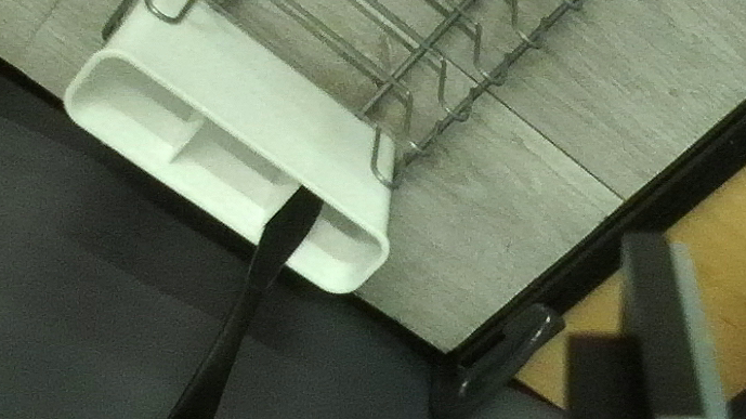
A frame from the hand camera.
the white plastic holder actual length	6.0 in
